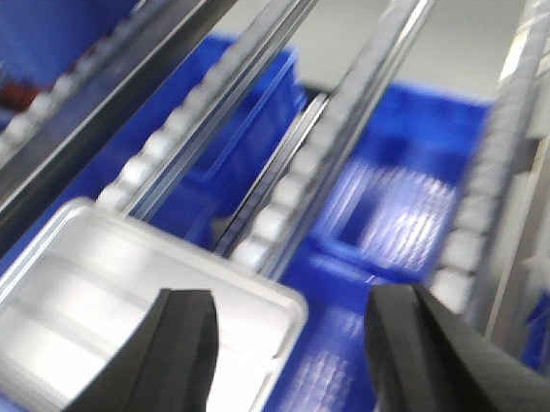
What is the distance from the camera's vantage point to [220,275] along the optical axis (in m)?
0.37

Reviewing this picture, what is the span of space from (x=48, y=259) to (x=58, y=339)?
0.07 m

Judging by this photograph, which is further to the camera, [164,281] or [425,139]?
[425,139]

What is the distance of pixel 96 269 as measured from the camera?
1.287 ft

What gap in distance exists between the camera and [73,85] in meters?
0.52

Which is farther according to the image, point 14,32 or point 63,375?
point 14,32

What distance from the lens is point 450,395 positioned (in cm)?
8.4

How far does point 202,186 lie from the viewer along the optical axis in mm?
870

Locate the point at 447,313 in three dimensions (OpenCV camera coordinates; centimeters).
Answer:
(3.7, 2.3, 10.3)

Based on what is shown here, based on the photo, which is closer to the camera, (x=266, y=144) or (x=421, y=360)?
(x=421, y=360)

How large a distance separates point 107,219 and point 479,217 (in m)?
0.31

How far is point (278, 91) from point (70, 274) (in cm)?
66.6

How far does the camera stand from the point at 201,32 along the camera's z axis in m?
0.58

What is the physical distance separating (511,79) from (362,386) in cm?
55.6

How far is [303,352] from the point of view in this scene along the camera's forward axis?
0.87 meters

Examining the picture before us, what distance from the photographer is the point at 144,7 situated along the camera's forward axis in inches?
23.52

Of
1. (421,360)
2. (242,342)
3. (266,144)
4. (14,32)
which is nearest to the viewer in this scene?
(421,360)

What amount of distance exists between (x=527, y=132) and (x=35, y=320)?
466mm

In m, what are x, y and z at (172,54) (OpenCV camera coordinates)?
(-0.116, -0.171, 0.541)

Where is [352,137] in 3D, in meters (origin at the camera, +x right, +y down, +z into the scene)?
(0.078, -0.069, 0.477)

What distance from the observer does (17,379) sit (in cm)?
35.8

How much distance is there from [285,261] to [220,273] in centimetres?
6.8

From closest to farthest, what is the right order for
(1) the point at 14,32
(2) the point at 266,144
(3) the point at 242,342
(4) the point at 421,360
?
(4) the point at 421,360
(3) the point at 242,342
(1) the point at 14,32
(2) the point at 266,144
